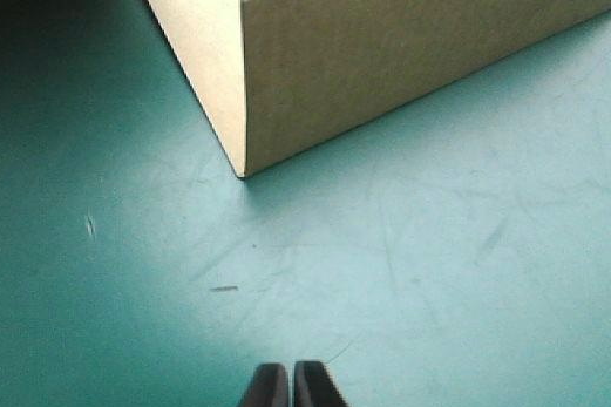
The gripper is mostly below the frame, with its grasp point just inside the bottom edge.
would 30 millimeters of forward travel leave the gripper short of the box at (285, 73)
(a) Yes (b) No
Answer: (a)
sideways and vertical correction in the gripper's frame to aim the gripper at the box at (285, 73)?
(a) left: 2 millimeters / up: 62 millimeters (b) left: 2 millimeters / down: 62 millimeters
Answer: (a)
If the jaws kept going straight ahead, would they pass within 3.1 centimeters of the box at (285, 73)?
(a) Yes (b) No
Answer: (b)
